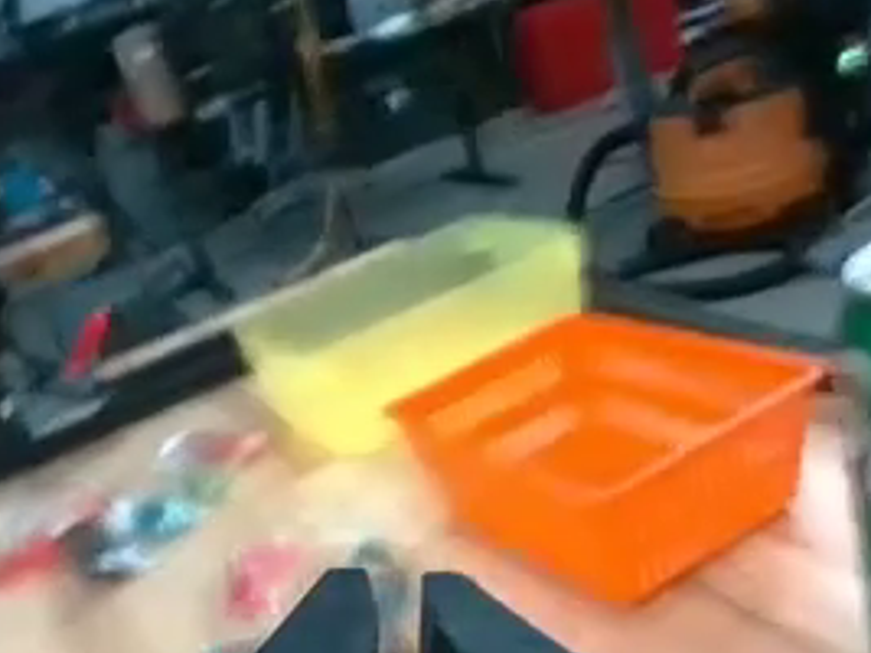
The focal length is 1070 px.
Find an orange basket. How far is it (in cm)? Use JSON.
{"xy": [605, 442], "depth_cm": 49.7}
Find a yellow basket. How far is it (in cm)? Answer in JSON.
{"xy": [432, 315], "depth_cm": 57.1}
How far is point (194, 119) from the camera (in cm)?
432.4
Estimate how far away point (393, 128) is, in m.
4.469
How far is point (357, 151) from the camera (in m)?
4.475
